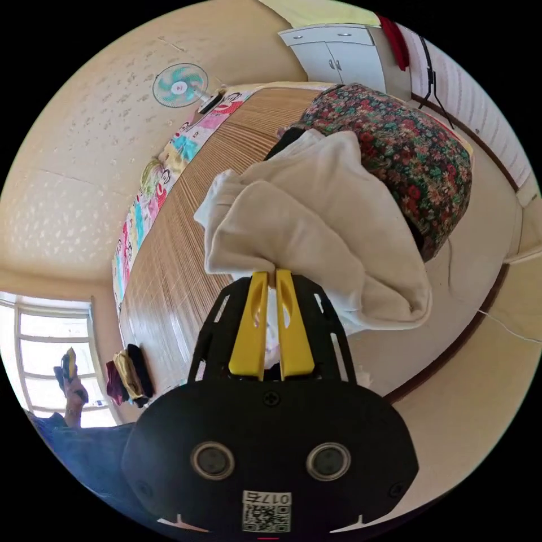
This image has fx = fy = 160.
How far does pixel (162, 204) sit from pixel (147, 285) (inches)? Roughly 17.6 inches in a straight line.
How far does pixel (138, 357) sit from pixel (188, 300) (inches)? Roughly 29.1 inches in a straight line.
How far does pixel (186, 234) sit from pixel (188, 313) (inches)? Roughly 10.5 inches in a straight line.
